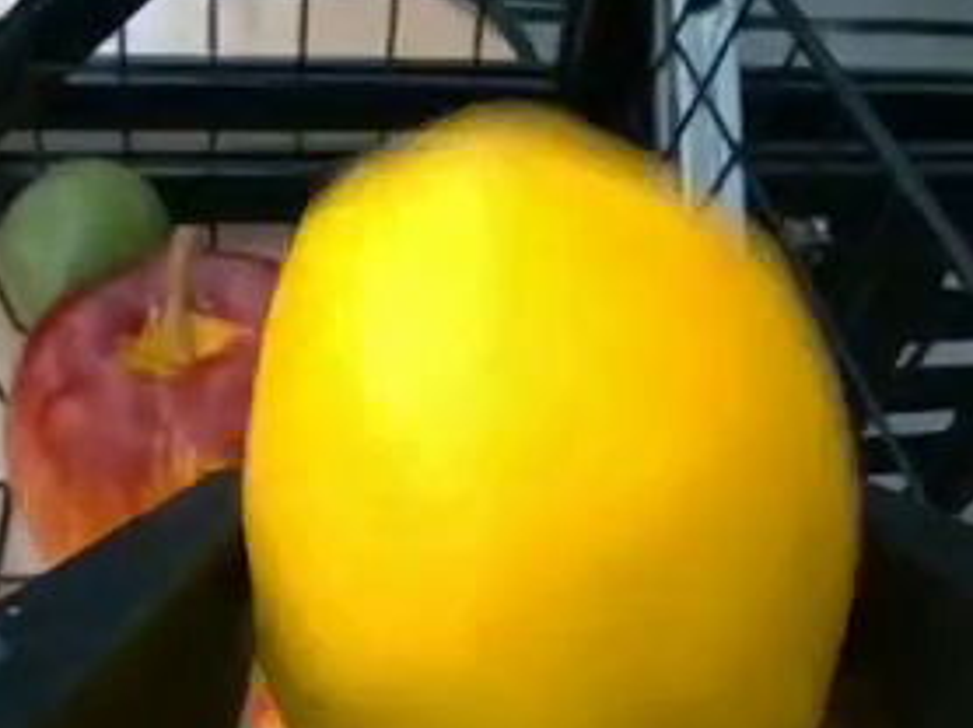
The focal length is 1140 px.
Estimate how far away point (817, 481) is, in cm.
8.4
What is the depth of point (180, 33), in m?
0.45
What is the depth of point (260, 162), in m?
0.38
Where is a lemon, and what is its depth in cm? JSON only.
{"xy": [551, 526], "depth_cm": 7.4}
